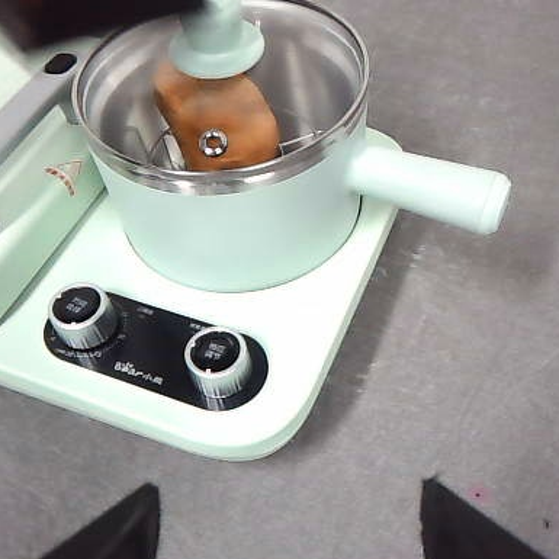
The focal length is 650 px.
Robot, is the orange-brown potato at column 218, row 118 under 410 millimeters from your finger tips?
yes
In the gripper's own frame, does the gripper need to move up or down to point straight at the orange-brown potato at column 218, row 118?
up
